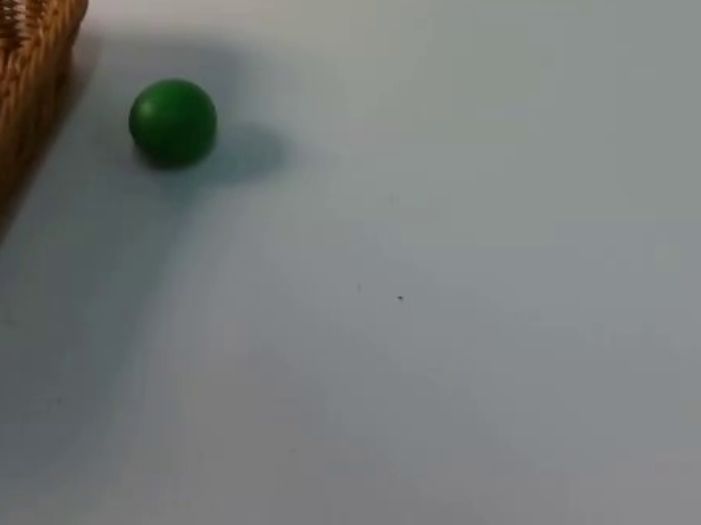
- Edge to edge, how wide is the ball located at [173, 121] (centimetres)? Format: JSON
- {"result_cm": 4.2}
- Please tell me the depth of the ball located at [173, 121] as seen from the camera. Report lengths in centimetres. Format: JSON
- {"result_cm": 48.0}
